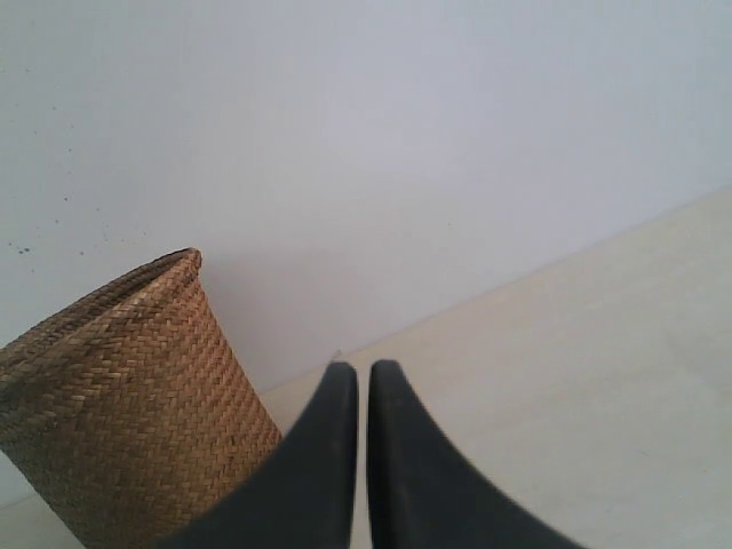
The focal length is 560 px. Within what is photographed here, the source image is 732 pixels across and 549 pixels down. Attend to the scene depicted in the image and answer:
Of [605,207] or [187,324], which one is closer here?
[187,324]

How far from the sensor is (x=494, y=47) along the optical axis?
23.36 inches

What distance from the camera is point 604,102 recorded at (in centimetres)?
60.4

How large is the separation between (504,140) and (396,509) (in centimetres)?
60.1

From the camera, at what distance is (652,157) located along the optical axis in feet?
2.035

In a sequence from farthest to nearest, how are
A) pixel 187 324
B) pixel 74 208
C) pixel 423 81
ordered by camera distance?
1. pixel 74 208
2. pixel 423 81
3. pixel 187 324

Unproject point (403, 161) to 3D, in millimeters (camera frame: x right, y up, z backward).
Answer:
(45, 102, -646)

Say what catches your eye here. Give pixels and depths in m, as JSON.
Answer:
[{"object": "basket", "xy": [127, 400], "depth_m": 0.476}]

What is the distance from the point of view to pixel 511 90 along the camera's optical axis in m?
0.608

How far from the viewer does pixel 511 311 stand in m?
0.622

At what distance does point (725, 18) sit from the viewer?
0.565 metres

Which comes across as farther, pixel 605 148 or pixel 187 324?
pixel 605 148

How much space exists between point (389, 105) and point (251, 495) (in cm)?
58.9

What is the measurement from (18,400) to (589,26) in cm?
62.2

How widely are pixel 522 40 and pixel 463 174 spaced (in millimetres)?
151

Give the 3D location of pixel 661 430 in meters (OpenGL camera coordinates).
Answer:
(0.198, -0.120, -0.378)

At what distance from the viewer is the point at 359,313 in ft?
2.377

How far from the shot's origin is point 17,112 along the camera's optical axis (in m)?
0.668
